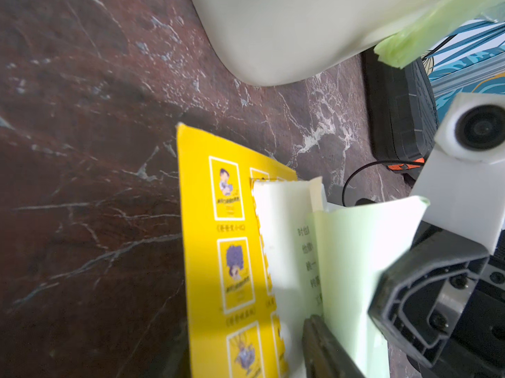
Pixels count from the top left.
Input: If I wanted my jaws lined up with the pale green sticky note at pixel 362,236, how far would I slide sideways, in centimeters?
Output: 4 centimeters right
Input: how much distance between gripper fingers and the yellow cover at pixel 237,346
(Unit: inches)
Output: about 1 inch
